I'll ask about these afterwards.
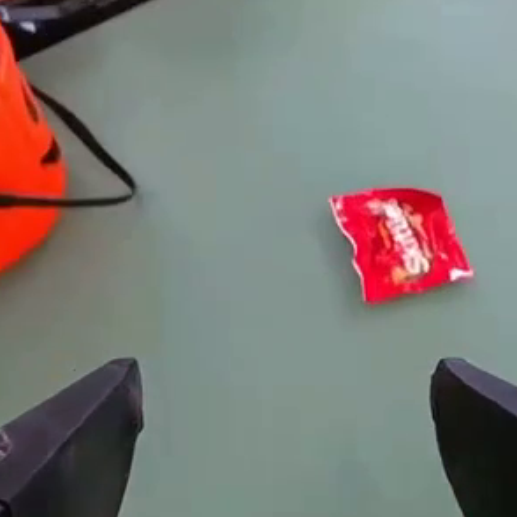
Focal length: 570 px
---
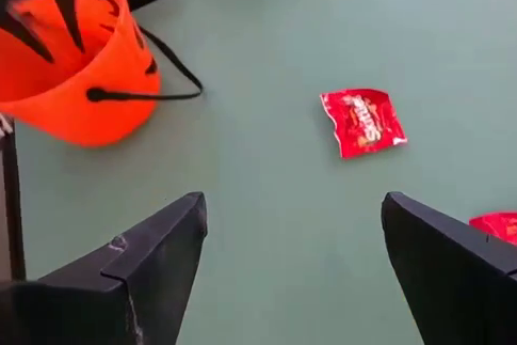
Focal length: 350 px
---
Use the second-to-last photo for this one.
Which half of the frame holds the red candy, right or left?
Right
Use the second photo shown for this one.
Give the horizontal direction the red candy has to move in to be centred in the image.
Left
